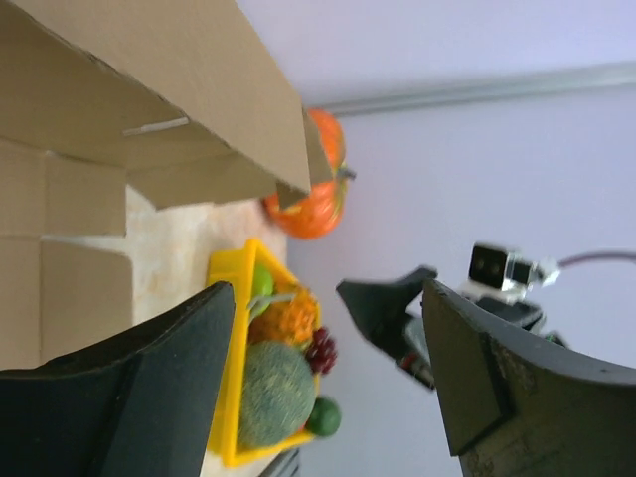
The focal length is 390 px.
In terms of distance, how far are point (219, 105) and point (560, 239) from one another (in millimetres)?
799

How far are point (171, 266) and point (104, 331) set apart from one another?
0.353ft

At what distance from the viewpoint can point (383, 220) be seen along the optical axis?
83.2cm

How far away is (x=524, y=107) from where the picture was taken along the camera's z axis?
2.651ft

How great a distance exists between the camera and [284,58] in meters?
0.734

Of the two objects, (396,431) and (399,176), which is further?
(399,176)

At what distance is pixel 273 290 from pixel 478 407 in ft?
1.433

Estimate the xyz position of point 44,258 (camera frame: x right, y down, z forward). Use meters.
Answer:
(-0.188, 0.013, 0.258)

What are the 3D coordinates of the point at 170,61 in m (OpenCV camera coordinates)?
(-0.040, -0.046, 0.100)

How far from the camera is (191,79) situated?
0.108m

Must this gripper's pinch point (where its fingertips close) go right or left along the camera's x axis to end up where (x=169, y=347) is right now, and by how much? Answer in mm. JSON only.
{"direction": "left", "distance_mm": 37}

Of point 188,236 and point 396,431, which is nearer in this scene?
point 188,236

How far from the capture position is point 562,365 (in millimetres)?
69

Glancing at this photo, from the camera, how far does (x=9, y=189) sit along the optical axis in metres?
0.238

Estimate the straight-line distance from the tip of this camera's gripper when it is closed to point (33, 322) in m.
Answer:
0.215

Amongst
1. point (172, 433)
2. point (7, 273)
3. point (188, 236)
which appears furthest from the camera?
point (188, 236)

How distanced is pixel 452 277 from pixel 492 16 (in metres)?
0.472

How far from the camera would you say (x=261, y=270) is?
18.85 inches

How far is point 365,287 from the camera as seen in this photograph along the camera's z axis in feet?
1.165

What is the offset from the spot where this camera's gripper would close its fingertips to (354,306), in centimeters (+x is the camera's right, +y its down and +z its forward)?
(2.7, 4.2, 20.1)

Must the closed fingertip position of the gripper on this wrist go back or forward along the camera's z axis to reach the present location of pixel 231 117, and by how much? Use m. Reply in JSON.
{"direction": "back", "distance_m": 0.023}

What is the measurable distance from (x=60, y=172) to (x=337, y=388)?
26.09 inches

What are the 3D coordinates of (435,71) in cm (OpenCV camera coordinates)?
(23.0, -34.3, 78.7)

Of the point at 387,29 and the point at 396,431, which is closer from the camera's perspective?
the point at 387,29

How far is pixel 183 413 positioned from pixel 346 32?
0.706 m

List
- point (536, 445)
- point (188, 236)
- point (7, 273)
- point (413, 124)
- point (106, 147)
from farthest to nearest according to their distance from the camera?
1. point (413, 124)
2. point (188, 236)
3. point (106, 147)
4. point (7, 273)
5. point (536, 445)

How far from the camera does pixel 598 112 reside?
0.771 meters
